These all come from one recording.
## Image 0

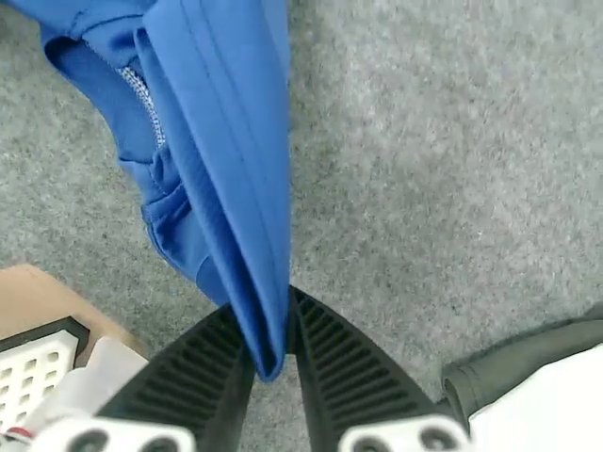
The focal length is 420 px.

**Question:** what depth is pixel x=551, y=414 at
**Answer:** 11.6 inches

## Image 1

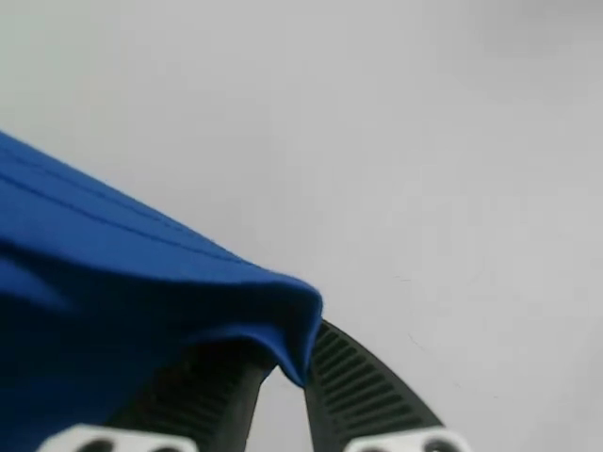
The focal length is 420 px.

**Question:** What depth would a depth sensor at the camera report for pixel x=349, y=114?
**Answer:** 10.5 inches

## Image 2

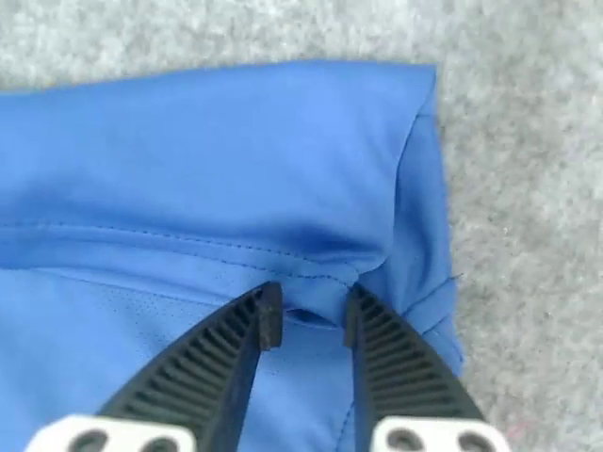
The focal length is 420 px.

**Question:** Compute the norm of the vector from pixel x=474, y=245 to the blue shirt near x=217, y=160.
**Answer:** 3.2 inches

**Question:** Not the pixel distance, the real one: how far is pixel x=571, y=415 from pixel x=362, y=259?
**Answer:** 3.4 inches

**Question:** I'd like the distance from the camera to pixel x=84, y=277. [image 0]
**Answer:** 8.8 inches

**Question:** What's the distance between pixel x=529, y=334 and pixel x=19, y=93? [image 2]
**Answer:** 6.6 inches

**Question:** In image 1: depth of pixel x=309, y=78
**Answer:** 10.1 inches

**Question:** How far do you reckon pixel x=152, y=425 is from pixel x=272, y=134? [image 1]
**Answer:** 8.0 inches

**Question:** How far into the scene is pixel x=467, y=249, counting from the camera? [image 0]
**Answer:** 11.6 inches

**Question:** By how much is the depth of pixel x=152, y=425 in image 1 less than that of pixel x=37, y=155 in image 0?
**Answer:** 5.2 inches

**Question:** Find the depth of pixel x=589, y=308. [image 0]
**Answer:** 13.2 inches

